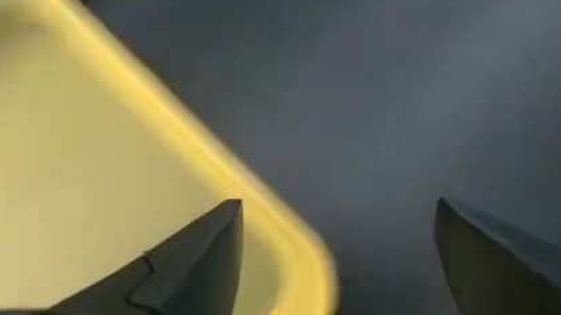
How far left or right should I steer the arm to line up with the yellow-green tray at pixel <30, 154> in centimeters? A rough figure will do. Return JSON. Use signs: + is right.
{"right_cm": -12}
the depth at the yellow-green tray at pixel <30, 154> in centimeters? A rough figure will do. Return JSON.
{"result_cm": 18}
